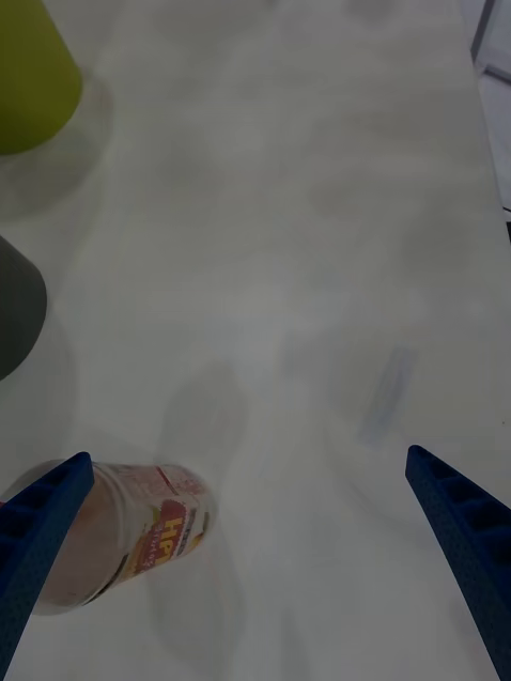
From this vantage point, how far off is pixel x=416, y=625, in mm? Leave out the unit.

282

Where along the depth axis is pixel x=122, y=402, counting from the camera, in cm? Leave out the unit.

37.3

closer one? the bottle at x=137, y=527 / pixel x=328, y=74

bottle at x=137, y=527

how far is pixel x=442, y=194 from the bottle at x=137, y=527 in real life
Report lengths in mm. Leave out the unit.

354

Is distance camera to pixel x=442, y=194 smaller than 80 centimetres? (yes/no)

yes

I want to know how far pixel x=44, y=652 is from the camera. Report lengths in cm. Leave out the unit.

32.5

